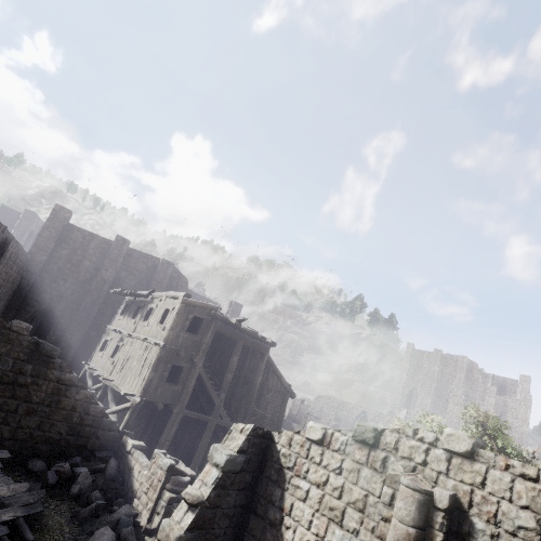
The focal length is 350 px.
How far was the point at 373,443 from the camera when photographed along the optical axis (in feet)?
25.6

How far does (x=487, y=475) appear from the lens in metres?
6.06

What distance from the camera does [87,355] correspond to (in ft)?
98.8

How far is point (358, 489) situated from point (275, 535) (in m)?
2.74

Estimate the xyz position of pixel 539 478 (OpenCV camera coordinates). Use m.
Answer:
(4.74, 3.68, 5.53)

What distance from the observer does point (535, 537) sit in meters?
5.22

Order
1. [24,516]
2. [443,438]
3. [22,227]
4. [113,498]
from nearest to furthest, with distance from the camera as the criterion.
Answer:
[443,438]
[24,516]
[113,498]
[22,227]

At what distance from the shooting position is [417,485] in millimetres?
6337

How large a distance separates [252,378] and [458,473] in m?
19.0

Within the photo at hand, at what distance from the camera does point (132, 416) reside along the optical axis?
16950 millimetres

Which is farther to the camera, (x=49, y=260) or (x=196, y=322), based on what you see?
(x=49, y=260)

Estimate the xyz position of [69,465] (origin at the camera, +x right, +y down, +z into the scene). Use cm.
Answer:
(-811, 803, 1420)

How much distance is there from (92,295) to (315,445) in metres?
27.2

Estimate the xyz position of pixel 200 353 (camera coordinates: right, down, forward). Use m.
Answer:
(-3.83, 4.75, 19.44)

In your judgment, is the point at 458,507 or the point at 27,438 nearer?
the point at 458,507

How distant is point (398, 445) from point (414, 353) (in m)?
61.6

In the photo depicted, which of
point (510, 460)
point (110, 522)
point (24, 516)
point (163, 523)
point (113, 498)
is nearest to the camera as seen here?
point (510, 460)

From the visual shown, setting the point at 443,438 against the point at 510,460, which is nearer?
the point at 510,460

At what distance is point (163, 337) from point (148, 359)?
56.9 inches

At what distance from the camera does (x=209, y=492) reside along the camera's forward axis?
8736mm

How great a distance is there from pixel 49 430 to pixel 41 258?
1896 cm

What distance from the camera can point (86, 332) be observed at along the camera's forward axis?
30322 mm

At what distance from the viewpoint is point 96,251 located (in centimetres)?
3154
